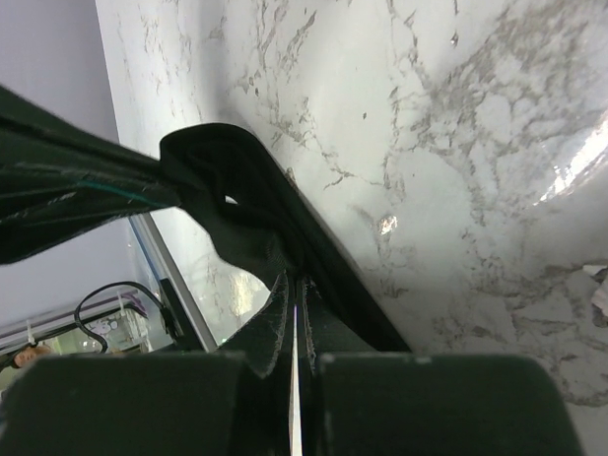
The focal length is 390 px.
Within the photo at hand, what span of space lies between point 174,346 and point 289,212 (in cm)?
30.2

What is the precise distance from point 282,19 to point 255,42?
21mm

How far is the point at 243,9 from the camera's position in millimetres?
142

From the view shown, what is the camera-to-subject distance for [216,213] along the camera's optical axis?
0.162m

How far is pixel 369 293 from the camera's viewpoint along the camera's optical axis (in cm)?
12.5

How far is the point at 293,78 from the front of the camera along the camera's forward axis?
5.05 inches

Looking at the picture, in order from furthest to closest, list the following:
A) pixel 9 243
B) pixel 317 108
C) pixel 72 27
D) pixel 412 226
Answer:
pixel 72 27
pixel 9 243
pixel 317 108
pixel 412 226

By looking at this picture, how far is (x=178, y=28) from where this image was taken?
0.202 m

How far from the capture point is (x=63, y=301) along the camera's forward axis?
2.159 ft

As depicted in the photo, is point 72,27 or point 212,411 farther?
point 72,27

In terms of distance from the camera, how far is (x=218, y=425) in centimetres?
3.1

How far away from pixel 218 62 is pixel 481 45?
0.426 ft

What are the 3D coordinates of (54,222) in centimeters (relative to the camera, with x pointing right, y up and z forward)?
(-10.4, 0.2, 15.9)

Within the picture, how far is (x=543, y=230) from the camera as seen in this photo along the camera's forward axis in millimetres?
73

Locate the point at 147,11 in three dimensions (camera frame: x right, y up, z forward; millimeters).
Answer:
(-98, 136, 239)

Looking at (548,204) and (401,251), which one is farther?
(401,251)
